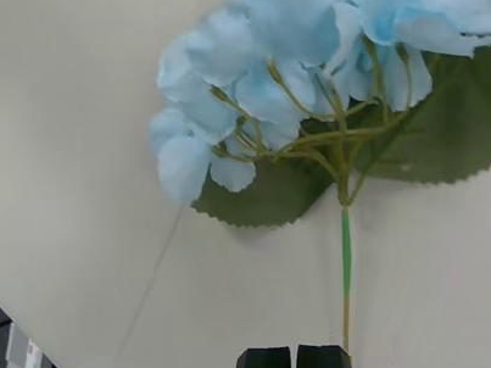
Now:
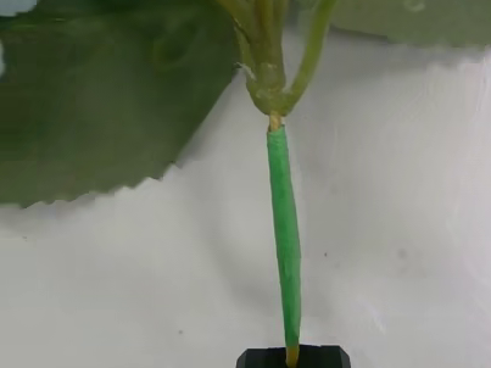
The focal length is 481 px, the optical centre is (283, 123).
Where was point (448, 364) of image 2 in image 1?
[424, 309]
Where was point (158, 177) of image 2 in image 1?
[293, 222]
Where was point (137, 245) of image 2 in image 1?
[284, 253]
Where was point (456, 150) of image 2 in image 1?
[414, 206]
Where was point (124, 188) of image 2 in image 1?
[279, 227]
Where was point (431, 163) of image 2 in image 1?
[405, 212]
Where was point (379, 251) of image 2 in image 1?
[387, 253]
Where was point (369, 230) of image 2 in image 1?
[382, 243]
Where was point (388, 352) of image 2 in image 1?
[396, 303]
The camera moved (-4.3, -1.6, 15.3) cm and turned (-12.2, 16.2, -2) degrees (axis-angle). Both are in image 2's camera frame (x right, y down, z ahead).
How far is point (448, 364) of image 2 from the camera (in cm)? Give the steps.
Match in image 1: (424, 309)
Lens distortion: small
Corrected for the turn = (424, 309) rotated by (12.2, -16.2, 2) degrees = (276, 196)
Disparity in x = 276 - 448 = -172 px
Pixels from centre = 276 - 283 = -7 px
Depth = (focal length * move right - pixels from centre * move ahead) / disparity = (481 * (-4.3) - (-7) * 15.3) / (-172) = (-2068.3 - (-107.1)) / (-172) = -1961.2 / (-172) = 11.4 cm
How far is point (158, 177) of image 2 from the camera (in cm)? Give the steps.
Match in image 1: (293, 222)
Lens distortion: small
Corrected for the turn = (293, 222) rotated by (12.2, -16.2, 2) degrees = (153, 117)
Disparity in y = 117 - 177 = -60 px
Pixels from centre = 117 - 123 = -6 px
Depth = (focal length * move down - pixels from centre * move ahead) / disparity = (481 * (-1.6) - (-6) * 15.3) / (-60) = (-769.6 - (-91.8)) / (-60) = -677.8 / (-60) = 11.3 cm
